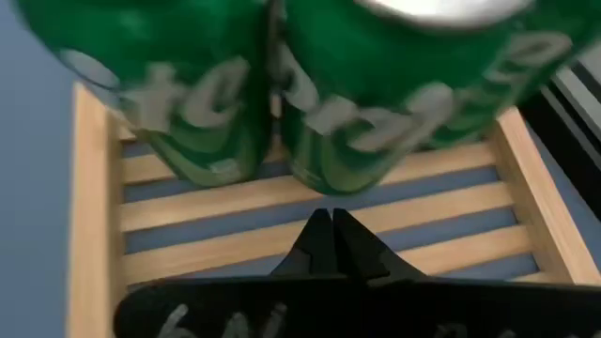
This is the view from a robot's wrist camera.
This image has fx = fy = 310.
Query: Which object lies further away from the lens, the point at (x=63, y=270) or the point at (x=469, y=176)? Use a full sentence.
Result: Between the point at (x=63, y=270) and the point at (x=469, y=176), the greater distance from the camera belongs to the point at (x=469, y=176).
Query: I'm checking: the point at (x=13, y=243) further than 0.06 meters from the camera? Reply YES or NO.
Result: YES.
Query: From this vantage point, how far off is the point at (x=296, y=255)? Use a full sentence.
Result: The distance from the camera to the point at (x=296, y=255) is 0.070 meters.
Query: Range to the point at (x=536, y=155)? Use a full sentence.
Result: The depth of the point at (x=536, y=155) is 0.182 meters.
Query: Give the depth of the point at (x=525, y=192) relative to the camera. Use a full sentence.
Result: The point at (x=525, y=192) appears at a camera distance of 0.176 meters.
Query: Tell me how far into the scene the point at (x=9, y=205) sits, measured from the camera. Use a full sentence.
Result: The point at (x=9, y=205) lies at roughly 0.163 meters from the camera.
